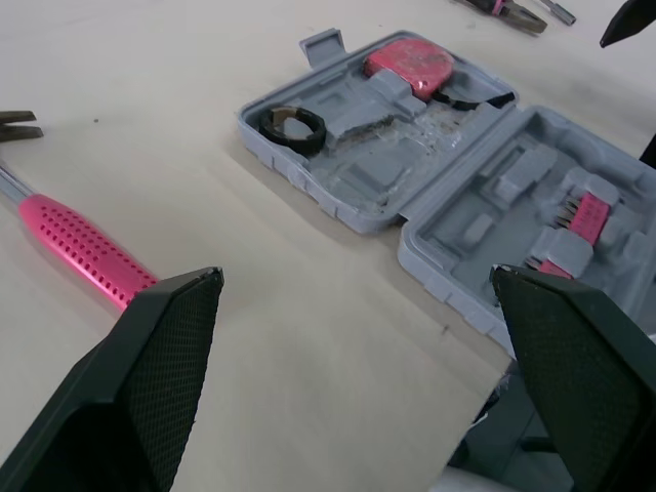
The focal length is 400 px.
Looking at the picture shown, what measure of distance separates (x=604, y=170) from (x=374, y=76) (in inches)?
7.28

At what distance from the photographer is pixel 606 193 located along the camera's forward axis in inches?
10.30

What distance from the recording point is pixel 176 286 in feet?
0.26

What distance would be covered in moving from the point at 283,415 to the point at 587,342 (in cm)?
13.6

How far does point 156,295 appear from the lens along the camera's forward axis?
0.07m

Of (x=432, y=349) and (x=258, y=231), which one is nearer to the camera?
(x=432, y=349)

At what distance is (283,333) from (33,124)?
21.3 cm

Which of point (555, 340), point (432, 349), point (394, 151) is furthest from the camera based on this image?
point (394, 151)

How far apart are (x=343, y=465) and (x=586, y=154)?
280 millimetres

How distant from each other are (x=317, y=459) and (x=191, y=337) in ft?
0.36

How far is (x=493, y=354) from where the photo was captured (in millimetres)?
204

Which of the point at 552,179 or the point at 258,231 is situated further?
the point at 552,179

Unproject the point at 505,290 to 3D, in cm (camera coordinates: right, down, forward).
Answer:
(4.2, 1.0, 9.5)

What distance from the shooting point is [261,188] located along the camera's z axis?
250 millimetres

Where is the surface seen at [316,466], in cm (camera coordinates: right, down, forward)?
(-0.4, 8.9, 16.4)

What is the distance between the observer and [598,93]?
0.38m

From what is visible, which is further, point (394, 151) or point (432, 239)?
point (394, 151)

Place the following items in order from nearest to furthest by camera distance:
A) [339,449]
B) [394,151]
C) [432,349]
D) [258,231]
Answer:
[339,449]
[432,349]
[258,231]
[394,151]

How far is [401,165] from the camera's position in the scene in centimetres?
26.8

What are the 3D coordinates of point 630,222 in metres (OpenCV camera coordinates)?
(0.203, -0.017, 0.264)

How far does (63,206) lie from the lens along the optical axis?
204 millimetres

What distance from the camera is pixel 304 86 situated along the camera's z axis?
284mm

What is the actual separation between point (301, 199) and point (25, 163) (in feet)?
0.53
